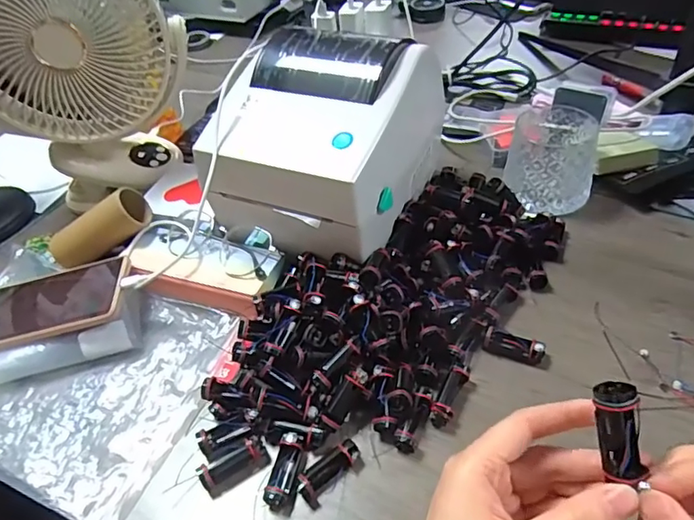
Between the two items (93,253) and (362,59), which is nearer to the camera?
(362,59)

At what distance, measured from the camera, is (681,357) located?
0.413 meters

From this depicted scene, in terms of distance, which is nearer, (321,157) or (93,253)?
(321,157)

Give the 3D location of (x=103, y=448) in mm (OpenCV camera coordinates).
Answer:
(-189, 147, 413)

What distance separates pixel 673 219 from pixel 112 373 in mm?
551

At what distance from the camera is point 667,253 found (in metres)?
0.490

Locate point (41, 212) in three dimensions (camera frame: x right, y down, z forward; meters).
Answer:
(-0.378, -0.058, 0.656)

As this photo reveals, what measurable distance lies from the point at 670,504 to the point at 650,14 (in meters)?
0.787

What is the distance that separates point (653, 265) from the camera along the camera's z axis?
483 mm

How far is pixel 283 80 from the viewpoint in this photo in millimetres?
490

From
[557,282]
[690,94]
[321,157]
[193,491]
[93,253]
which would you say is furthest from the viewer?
[690,94]

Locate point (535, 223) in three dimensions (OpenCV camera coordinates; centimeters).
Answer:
(18.3, -3.6, 51.6)

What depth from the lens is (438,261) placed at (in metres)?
0.470

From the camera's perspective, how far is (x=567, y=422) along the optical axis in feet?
0.838

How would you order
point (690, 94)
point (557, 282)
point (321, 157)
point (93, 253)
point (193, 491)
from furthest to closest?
point (690, 94) → point (93, 253) → point (557, 282) → point (321, 157) → point (193, 491)

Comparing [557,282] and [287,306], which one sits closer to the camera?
[287,306]

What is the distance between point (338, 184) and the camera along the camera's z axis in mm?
419

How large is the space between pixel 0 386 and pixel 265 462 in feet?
0.848

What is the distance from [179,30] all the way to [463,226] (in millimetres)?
347

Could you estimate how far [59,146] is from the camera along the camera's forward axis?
1.985 feet

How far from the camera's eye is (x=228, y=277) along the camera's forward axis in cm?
48.5

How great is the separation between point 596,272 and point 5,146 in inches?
32.55

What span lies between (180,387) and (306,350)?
11.5 cm
